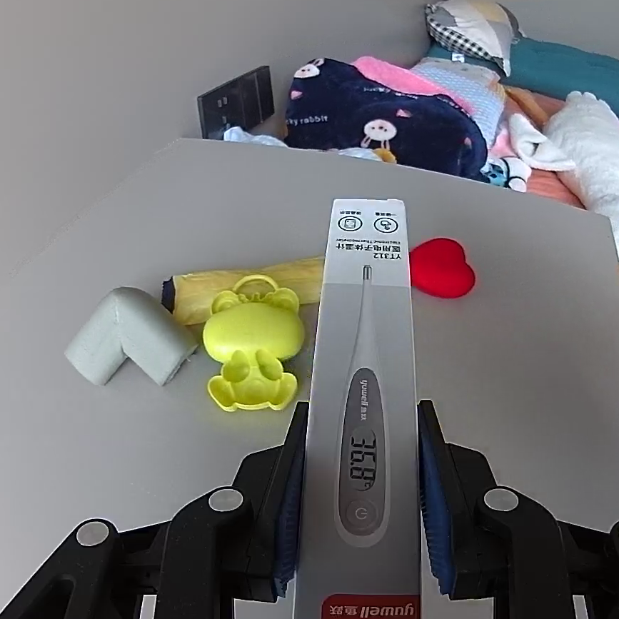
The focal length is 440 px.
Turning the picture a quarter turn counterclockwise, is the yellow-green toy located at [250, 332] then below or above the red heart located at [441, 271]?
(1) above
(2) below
2
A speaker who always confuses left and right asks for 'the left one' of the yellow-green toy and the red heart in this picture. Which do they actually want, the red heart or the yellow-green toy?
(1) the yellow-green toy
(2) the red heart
2
